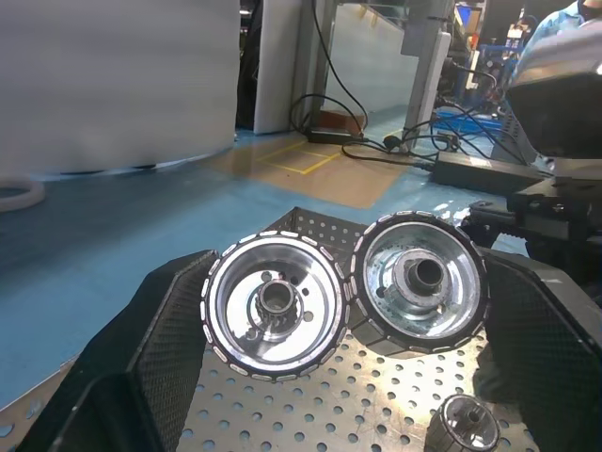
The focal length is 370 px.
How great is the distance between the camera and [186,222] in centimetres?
45.0

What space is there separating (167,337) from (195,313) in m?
0.018

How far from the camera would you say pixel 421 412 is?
23.9 centimetres

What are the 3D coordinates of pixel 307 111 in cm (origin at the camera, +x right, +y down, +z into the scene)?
(1.6, -31.8, 102.3)

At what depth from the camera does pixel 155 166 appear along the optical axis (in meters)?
0.647

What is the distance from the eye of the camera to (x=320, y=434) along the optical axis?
21.6 centimetres

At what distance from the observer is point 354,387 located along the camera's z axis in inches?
9.89

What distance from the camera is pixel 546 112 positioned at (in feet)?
0.492

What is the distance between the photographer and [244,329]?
88 millimetres

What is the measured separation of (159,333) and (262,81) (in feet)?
2.918

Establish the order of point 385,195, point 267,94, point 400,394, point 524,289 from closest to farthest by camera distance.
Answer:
point 524,289, point 400,394, point 385,195, point 267,94

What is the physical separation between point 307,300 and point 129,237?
0.364 m

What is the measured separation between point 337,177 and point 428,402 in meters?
0.483

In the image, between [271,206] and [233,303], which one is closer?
[233,303]

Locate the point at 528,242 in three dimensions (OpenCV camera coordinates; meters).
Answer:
(0.108, 0.007, 0.175)

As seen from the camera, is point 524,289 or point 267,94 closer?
point 524,289

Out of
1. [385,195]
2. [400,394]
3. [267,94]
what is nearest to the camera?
[400,394]

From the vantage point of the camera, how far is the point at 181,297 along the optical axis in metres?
0.081

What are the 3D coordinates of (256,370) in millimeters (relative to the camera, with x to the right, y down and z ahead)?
(-10, 32, 84)

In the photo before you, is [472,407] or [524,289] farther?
[472,407]

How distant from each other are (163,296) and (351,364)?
223 millimetres

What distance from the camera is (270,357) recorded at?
87mm

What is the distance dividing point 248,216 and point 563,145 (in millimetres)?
374
